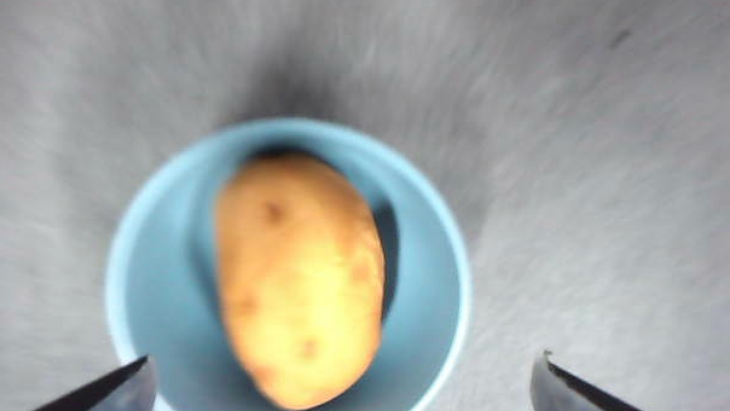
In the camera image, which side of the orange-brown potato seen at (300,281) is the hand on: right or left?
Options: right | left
right

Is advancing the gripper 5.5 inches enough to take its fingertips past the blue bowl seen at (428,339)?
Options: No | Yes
Yes

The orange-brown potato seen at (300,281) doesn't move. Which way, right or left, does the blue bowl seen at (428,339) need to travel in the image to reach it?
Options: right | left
left

